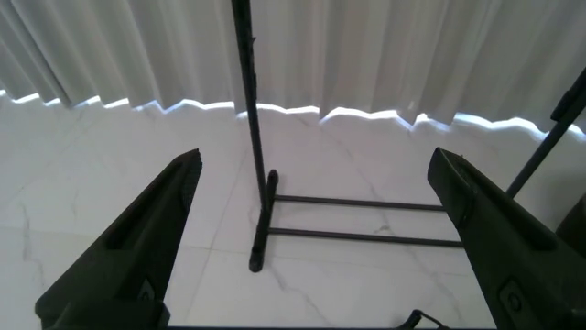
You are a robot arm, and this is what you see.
Which of these two is further from the camera: the point at x=460, y=108, the point at x=278, y=307?
The point at x=460, y=108.
From the camera's viewpoint, is the point at x=534, y=98 closer in than the point at x=225, y=215?
No.
Which has the lower depth value, the point at x=467, y=137 or the point at x=273, y=228?
The point at x=273, y=228.
Depth reading at the point at x=487, y=38?
115.8 cm.
